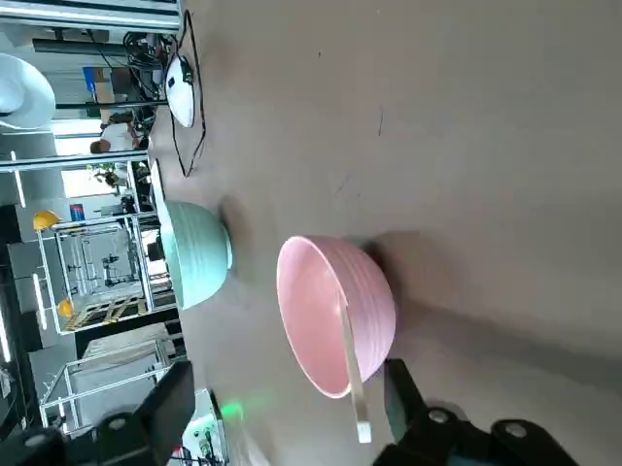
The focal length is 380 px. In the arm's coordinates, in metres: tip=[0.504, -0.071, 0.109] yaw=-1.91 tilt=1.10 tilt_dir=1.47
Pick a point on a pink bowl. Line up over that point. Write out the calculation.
Pink bowl: at (312, 285)
Where the gripper would land: (483, 300)
Offset right in the image: about -0.143 m
Offset up in the image: about -0.045 m, after correcting for the viewing angle (in raw pixels, the point is above the landing spot)
Image right, in the arm's axes = (cos(yaw), sin(yaw)) = (cos(-1.91), sin(-1.91)) = (-0.333, -0.943)
Image up, in the arm's axes = (-sin(yaw), cos(yaw)) = (0.943, -0.333)
Move = offset right * image right + offset up * image up = -0.143 * (-0.333, -0.943) + (-0.045) * (0.943, -0.333) = (0.005, 0.150) m
Goal = tip + move = (0.504, -0.071) + (0.005, 0.150) = (0.509, 0.079) m
Distance to move = sqrt(0.005^2 + 0.150^2) = 0.150 m
Lined up already (within 0.02 m)? 0.150 >= 0.02, so no
